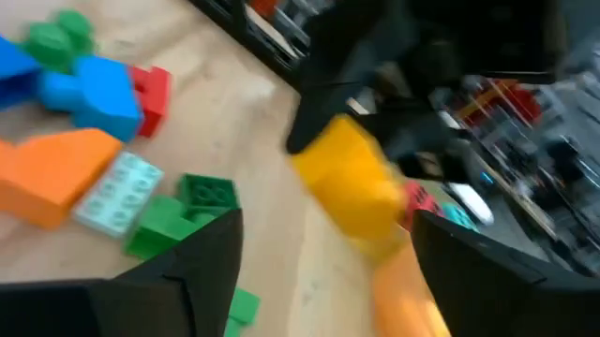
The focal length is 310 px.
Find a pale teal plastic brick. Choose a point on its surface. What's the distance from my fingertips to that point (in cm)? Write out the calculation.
Where the fingertips would meet: at (331, 222), depth ~ 10.9 cm
Pale teal plastic brick: at (109, 207), depth ~ 20.2 cm
Forward = object depth - fingertip depth = 20.2 - 10.9 = 9.3 cm
Right of the fingertips ~ -14.0 cm
Down from the fingertips ~ 0.6 cm
Total distance = sqrt(forward**2 + right**2 + down**2) = sqrt(9.3**2 + (-14.0)**2 + 0.6**2) = 16.8 cm
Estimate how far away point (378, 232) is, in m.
0.12
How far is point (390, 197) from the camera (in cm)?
11.4
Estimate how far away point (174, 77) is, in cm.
34.3
